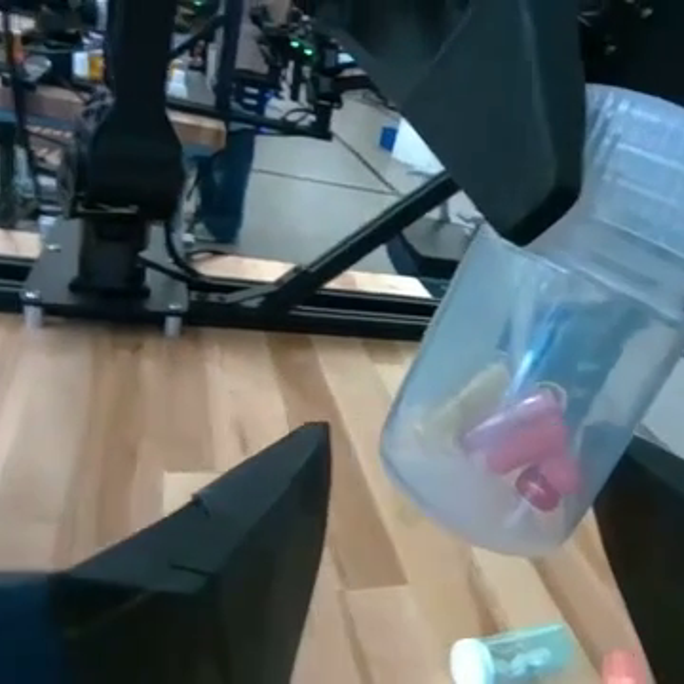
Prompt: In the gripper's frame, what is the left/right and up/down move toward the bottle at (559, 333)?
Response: 1.0 cm right, then 2.8 cm up

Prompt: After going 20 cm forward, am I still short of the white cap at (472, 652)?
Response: no

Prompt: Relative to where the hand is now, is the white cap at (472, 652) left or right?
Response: right

